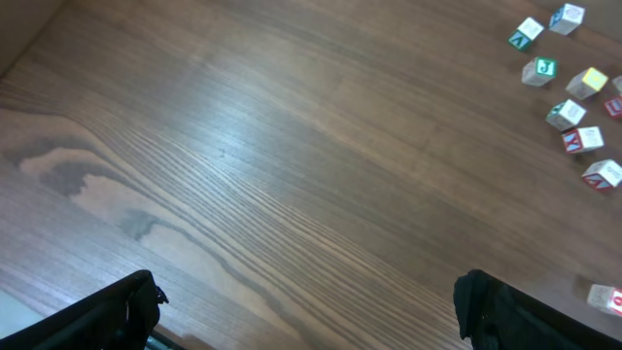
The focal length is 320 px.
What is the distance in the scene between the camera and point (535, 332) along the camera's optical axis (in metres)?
0.066

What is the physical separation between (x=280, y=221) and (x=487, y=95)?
1.249ft

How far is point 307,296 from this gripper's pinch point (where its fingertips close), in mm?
364

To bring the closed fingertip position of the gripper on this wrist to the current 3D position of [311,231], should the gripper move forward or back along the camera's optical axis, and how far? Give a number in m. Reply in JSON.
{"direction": "forward", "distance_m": 0.357}

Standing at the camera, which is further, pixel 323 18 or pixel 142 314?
pixel 323 18

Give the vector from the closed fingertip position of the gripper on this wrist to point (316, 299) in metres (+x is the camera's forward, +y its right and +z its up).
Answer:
(0.338, 0.007, -0.137)

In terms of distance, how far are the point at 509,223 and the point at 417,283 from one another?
0.164 meters

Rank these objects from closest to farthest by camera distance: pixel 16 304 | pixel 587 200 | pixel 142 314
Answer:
pixel 142 314
pixel 16 304
pixel 587 200

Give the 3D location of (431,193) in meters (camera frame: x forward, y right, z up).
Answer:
(0.466, 0.176, -0.027)

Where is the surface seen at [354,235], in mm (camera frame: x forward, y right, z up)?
(452, 61, -85)

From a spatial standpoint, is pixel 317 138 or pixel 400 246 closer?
pixel 400 246

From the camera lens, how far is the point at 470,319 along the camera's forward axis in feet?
0.300

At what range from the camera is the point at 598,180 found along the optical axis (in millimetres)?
455

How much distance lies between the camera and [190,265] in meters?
0.441

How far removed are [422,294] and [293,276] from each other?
7.07 inches

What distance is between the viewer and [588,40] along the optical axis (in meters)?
0.523

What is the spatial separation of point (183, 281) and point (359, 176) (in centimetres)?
29.1

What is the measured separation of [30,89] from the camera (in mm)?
495

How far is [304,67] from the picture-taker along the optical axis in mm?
507

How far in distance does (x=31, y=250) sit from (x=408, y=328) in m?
0.541

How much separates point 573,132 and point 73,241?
0.750 metres

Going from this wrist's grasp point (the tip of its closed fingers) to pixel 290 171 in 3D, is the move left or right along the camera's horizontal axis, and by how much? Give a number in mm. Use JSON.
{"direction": "left", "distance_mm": 31}

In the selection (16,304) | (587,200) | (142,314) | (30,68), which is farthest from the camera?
(30,68)

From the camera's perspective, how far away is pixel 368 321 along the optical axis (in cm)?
42.8

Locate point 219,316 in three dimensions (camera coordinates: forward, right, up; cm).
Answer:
(42.8, -12.6, -19.2)

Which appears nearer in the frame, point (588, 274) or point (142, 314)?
point (142, 314)

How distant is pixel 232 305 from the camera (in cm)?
43.1
